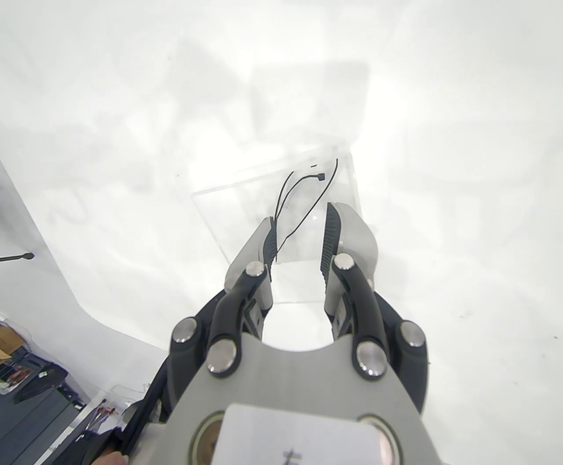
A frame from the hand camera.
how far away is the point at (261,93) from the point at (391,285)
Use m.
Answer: 0.178 m
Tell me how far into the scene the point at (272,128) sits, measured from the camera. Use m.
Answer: 0.132 m
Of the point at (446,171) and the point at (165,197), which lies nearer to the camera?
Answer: the point at (446,171)
